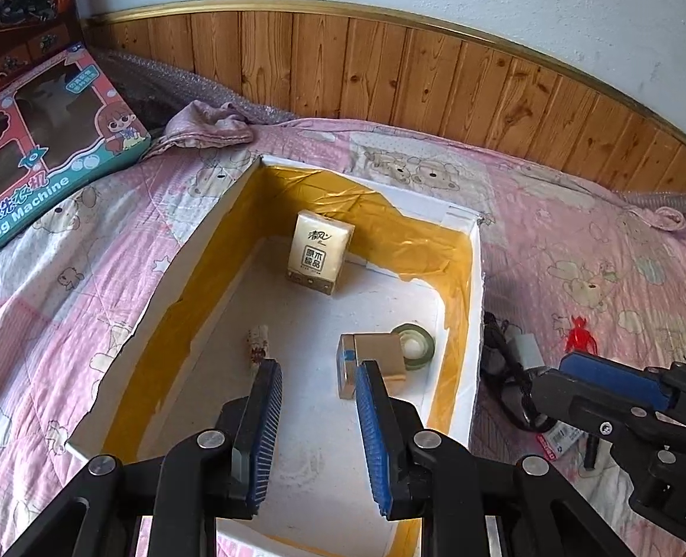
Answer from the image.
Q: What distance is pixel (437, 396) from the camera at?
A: About 29.3 centimeters.
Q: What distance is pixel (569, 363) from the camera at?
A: About 14.5 centimeters.
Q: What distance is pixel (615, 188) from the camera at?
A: About 61.8 centimeters.
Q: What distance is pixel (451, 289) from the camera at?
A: About 36.4 centimeters.
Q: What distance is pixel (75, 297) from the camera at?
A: About 34.3 centimeters.
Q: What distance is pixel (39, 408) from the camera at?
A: About 25.3 centimeters.
